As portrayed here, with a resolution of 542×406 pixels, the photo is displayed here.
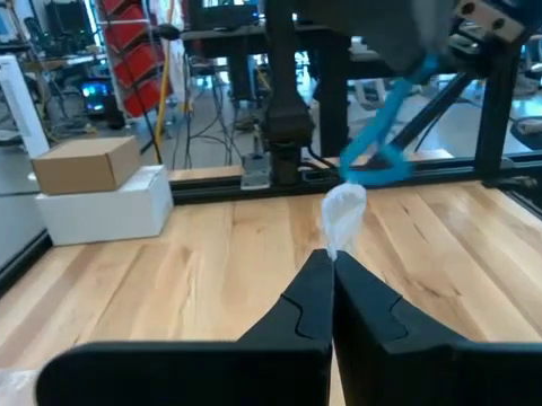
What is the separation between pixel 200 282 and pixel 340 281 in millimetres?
392

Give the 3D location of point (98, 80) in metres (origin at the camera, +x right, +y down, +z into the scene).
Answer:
(-1.657, -1.183, 3.653)

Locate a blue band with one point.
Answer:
[378, 128]

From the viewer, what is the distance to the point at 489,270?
0.41 metres

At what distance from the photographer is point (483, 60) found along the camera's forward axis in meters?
0.20

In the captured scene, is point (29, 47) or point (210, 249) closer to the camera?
point (210, 249)

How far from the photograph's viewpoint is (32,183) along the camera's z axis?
118.17 inches

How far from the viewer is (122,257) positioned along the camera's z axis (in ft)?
1.70

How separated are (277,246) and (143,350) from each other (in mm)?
475

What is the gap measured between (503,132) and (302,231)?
39.1 centimetres

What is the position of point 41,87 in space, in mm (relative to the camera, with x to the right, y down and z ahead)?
(-2122, -1072, 3534)

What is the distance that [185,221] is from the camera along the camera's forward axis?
600mm

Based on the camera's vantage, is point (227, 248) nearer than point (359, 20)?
No

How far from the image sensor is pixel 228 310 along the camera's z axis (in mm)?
401

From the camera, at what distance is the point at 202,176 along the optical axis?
2.414 ft

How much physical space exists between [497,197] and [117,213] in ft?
1.93

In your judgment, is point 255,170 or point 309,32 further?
point 309,32

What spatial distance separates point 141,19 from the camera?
3.30m
